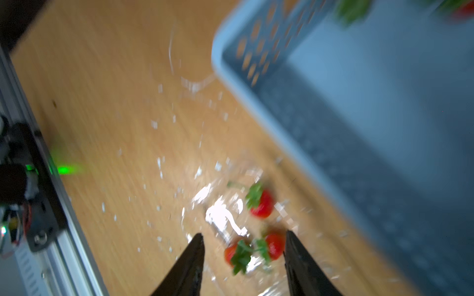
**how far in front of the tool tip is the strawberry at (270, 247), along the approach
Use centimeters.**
about 4.2 cm

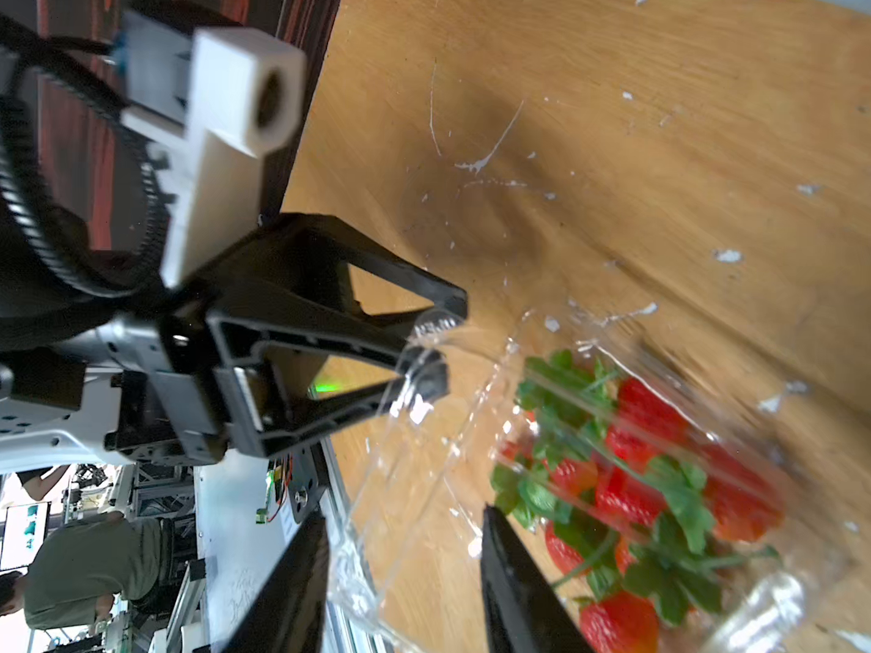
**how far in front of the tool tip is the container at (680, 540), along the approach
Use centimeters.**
about 1.4 cm

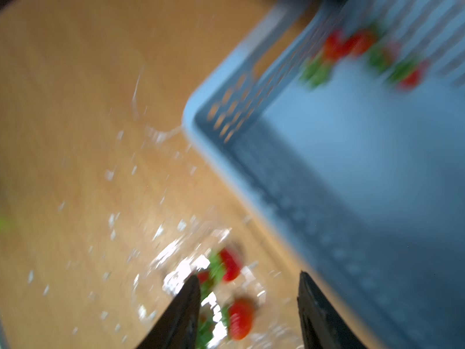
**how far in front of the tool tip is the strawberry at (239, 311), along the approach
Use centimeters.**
about 4.4 cm

